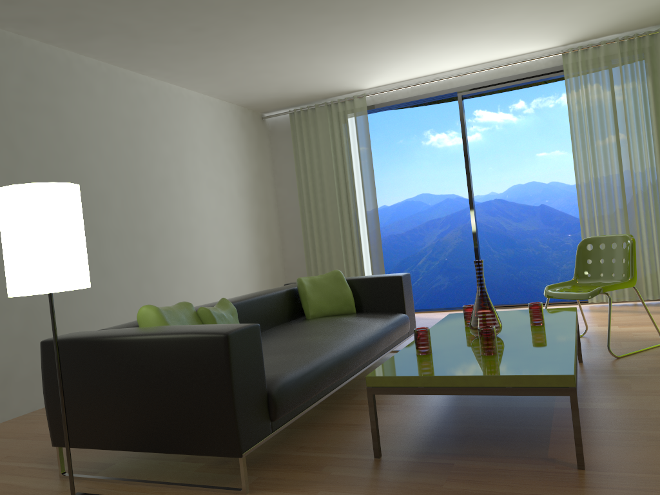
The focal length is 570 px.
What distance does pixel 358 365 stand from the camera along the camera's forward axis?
3.20 meters

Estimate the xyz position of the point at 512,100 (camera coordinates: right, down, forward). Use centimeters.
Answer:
(383, -309, 1197)

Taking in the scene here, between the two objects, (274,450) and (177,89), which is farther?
(177,89)

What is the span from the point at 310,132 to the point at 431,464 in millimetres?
5209

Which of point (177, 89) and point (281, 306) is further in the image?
point (177, 89)

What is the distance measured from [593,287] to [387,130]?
29.5ft

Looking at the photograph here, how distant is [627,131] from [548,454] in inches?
171

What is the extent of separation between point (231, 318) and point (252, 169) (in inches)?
151

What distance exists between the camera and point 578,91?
5744mm

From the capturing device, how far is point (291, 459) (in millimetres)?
2479

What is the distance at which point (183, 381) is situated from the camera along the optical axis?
88.0 inches

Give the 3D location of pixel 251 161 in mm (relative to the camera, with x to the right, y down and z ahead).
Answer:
(-937, -1030, 6840)

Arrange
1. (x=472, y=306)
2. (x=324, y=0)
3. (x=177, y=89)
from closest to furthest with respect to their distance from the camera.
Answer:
(x=472, y=306) → (x=324, y=0) → (x=177, y=89)

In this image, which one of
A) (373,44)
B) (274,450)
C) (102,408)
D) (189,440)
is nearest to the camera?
(189,440)

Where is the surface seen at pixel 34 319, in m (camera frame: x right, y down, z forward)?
(-2.05, 0.50, 3.96)

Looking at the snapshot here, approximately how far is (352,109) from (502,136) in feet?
20.9

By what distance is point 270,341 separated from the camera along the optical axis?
3.41 meters

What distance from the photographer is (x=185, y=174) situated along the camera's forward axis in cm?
566

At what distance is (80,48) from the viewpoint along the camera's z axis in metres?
4.45

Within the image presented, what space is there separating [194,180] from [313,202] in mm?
1672

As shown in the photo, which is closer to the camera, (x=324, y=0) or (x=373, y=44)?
(x=324, y=0)

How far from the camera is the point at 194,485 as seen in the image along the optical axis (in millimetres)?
2281

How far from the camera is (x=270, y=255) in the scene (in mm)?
7027
